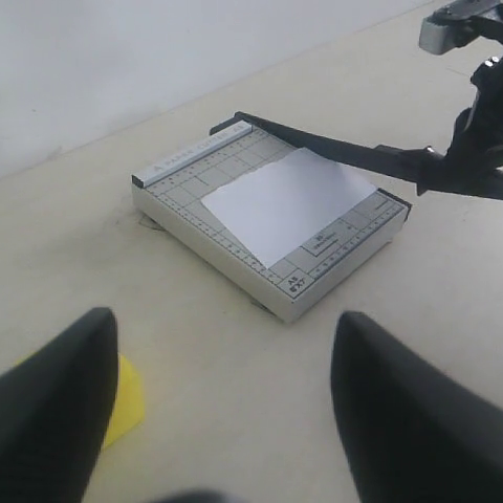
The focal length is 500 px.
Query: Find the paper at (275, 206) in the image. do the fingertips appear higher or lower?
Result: lower
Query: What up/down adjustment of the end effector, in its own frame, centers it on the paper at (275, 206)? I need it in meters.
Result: down: 0.086 m
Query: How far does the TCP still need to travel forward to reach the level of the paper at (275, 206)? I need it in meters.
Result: 0.376 m
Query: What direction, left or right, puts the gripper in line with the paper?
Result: right
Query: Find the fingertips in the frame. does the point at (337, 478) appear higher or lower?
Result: lower
